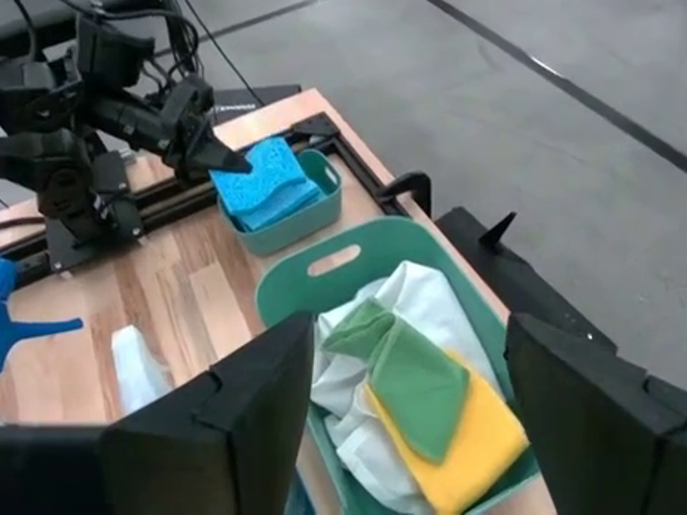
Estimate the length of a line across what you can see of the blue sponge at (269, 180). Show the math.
Physical size ≈ 10.8 cm
Edge pixels: (224, 205), (299, 165)
Size in pixels = √((299 - 224)² + (205 - 165)²) = 85 px
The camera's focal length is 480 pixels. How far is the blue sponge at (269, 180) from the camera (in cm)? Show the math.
Depth = focal length · physical size / size in pixels = 480 · 10.8 / 85 = 61.0 cm
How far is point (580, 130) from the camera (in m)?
2.001
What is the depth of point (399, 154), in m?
2.018
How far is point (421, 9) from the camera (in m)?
2.762
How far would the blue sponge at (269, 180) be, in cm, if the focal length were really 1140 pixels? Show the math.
Depth = focal length · physical size / size in pixels = 1140 · 10.8 / 85 = 144.8 cm
